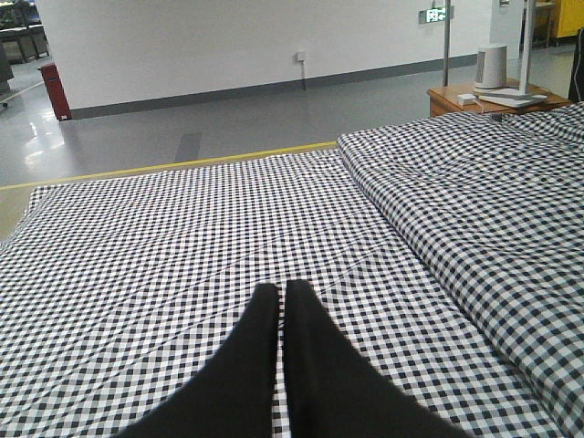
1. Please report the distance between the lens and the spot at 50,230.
49.4 in
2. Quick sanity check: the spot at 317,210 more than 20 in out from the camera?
yes
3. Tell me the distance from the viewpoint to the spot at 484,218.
34.6 in
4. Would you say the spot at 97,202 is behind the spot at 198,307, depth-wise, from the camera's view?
yes
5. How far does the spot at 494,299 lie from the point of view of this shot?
27.0 in
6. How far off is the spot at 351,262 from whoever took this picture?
36.5 in
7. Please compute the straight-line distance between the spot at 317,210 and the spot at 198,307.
16.7 in
